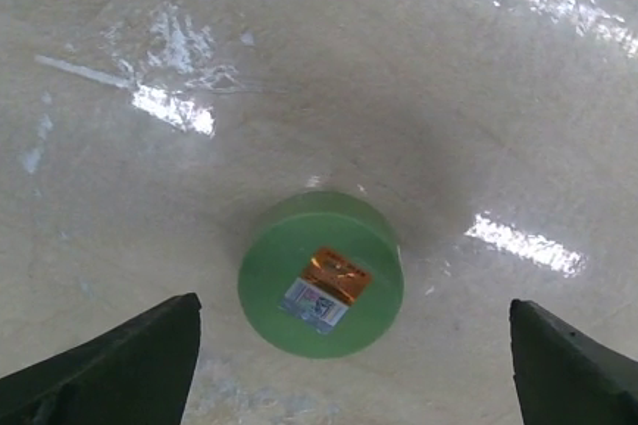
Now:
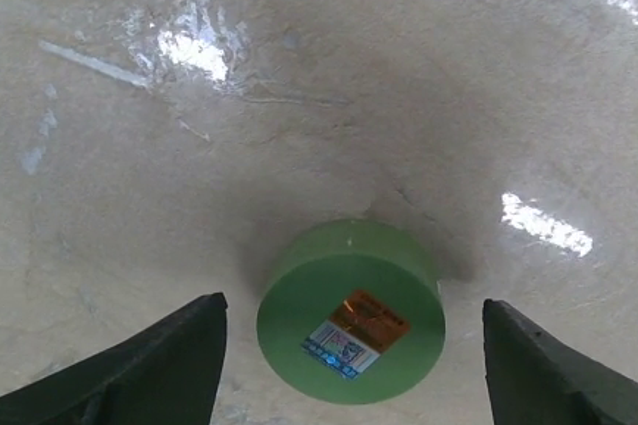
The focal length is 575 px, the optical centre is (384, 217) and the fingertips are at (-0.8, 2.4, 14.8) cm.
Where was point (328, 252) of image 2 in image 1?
[295, 216]
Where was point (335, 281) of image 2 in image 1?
[303, 241]
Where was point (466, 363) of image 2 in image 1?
[431, 319]
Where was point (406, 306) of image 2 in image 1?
[366, 259]
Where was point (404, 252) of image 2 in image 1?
[362, 213]
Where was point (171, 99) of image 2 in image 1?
[150, 97]
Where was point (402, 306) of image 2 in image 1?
[362, 259]
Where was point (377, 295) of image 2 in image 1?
[340, 251]
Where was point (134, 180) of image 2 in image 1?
[122, 171]
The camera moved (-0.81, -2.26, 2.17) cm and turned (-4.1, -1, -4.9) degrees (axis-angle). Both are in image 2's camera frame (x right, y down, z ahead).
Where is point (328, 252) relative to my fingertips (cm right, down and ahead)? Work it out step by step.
Same point in image 1: (295, 216)
Lens distortion: small
With the camera's turn undone = (295, 216) rotated by (4.1, 1, 4.9) degrees = (307, 168)
Shift in y = 168 - 252 = -84 px
Pixels from centre = 168 - 217 = -49 px
Depth = (focal length * move down - pixels from centre * move ahead) / shift = (575 * (-2.26) - (-49) * 2.17) / (-84) = (-1299.5 - (-106.33)) / (-84) = -1193.17 / (-84) = 14.2 cm
Right of the camera = (x - centre x) * depth / focal length = (328 - 384) * 14.2 / 575 = -1.4 cm
Down from the camera = (y - centre y) * depth / focal length = (252 - 217) * 14.2 / 575 = 0.9 cm
Offset = (right, down, depth) - fingertips = (-1.4, 0.9, 14.2) - (-0.8, 2.4, 14.8) = (-0.6, -1.5, -0.6) cm
Between the fingers? maybe
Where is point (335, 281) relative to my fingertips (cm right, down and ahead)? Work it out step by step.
Same point in image 1: (303, 241)
Lens distortion: small
With the camera's turn undone = (303, 241) rotated by (4.1, 1, 4.9) degrees = (313, 193)
Shift in y = 193 - 281 = -88 px
Pixels from centre = 193 - 217 = -24 px
Depth = (focal length * move down - pixels from centre * move ahead) / shift = (575 * (-2.26) - (-24) * 2.17) / (-88) = (-1299.5 - (-52.08)) / (-88) = -1247.42 / (-88) = 14.2 cm
Right of the camera = (x - centre x) * depth / focal length = (335 - 384) * 14.2 / 575 = -1.2 cm
Down from the camera = (y - centre y) * depth / focal length = (281 - 217) * 14.2 / 575 = 1.6 cm
Offset = (right, down, depth) - fingertips = (-1.2, 1.6, 14.2) - (-0.8, 2.4, 14.8) = (-0.4, -0.8, -0.6) cm
Between the fingers? maybe
